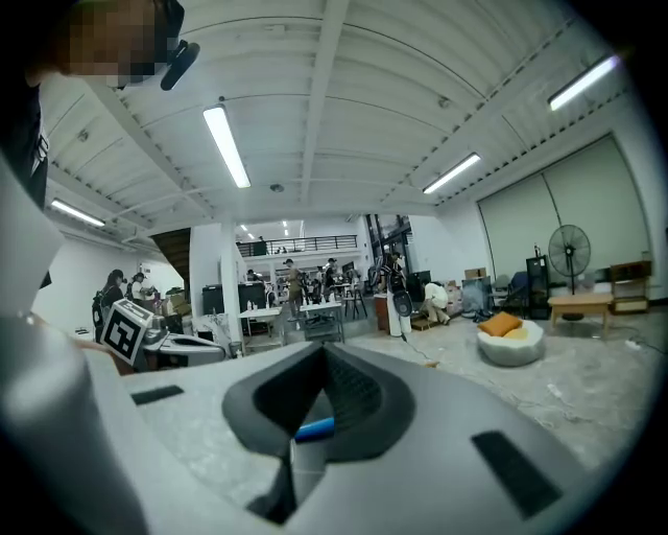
Taking depth into account, what's the distance between the point at (260,311) and the point at (224,212)?
A: 1.44m
B: 3.05m
C: 2.09m
C

How far is the point at (234,234) from me, looking through this camera?
A: 6.15m
B: 2.92m
C: 12.94m
D: 27.24m
B

Out of the point at (358,165) and the point at (260,311), which is closer in?
A: the point at (260,311)
B: the point at (358,165)
B

I need the depth offset of the point at (452,235) relative to the point at (453,325), please.
A: 1.15m
B: 7.21m
C: 3.91m
D: 2.12m
A

Compute the depth of the point at (224,212) in camera coordinates.
A: 2.78m
B: 4.86m
C: 1.59m
A

